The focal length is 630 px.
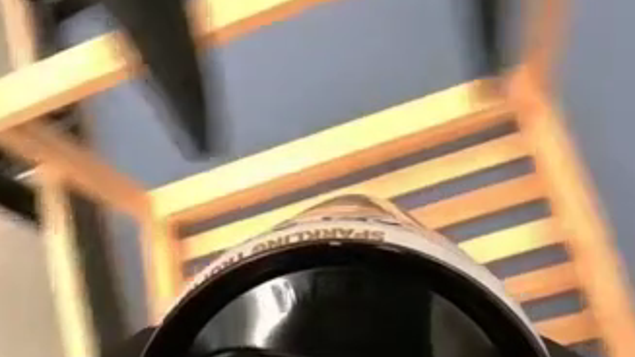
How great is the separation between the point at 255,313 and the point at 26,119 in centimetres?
23.0

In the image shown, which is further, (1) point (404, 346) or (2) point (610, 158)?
(2) point (610, 158)

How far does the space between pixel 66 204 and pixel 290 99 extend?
0.17 meters

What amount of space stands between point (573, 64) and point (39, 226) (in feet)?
1.31

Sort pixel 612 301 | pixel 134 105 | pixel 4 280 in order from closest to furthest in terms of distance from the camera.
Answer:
1. pixel 612 301
2. pixel 134 105
3. pixel 4 280

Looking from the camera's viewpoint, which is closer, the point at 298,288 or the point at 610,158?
the point at 298,288

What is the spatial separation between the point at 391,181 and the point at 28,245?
124.9 cm

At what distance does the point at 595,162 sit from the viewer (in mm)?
366

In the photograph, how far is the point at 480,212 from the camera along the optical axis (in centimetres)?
36.5

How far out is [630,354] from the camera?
1.011 ft

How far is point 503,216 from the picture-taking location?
361 millimetres

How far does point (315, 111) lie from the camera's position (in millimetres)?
424

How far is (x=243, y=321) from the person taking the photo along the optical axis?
0.261 ft

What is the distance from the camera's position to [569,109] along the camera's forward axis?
381mm

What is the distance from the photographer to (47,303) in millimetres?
1330

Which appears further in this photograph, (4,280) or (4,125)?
(4,280)

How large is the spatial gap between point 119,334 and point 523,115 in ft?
0.92

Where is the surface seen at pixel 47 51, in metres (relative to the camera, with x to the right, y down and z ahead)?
(-0.209, -0.098, 0.486)

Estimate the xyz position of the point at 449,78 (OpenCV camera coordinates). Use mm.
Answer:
(81, -61, 408)

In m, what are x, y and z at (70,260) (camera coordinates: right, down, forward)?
(-0.166, 0.055, 0.409)

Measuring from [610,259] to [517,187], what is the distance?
0.06 meters

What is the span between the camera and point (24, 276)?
53.94 inches

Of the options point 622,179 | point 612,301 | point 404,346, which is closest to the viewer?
point 404,346
